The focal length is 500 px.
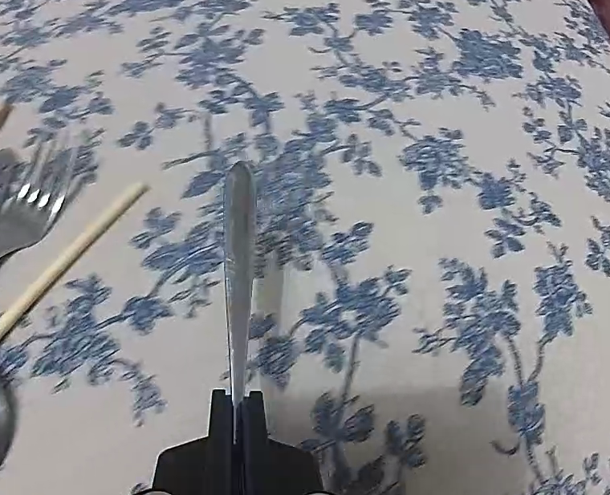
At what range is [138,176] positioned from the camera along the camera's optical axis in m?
0.21

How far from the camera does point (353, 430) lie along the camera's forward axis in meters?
0.16

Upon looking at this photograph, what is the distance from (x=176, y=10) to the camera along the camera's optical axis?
29.8 centimetres

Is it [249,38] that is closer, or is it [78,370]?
[78,370]

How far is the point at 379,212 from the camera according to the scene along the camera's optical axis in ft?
0.69

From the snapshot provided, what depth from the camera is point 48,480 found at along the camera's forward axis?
0.14 m

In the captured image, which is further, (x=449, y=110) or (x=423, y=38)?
(x=423, y=38)

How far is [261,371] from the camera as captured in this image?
0.17 meters

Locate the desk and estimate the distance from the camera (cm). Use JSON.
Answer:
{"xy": [400, 83], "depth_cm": 26.7}

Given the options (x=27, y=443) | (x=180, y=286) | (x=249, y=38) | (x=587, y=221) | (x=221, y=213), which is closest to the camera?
(x=27, y=443)

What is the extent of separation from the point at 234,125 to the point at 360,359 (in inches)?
5.05

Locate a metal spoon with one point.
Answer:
(239, 259)

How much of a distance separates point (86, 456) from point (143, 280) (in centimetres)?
7.1

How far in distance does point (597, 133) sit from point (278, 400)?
25.6 cm

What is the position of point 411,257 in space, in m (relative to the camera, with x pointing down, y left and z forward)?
(0.004, -0.044, 0.200)

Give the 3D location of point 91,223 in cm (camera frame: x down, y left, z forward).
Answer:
(-1.1, 8.8, 19.1)

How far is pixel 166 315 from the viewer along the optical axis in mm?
175

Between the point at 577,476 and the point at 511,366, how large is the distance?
0.172 feet

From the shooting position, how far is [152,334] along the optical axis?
0.558 ft
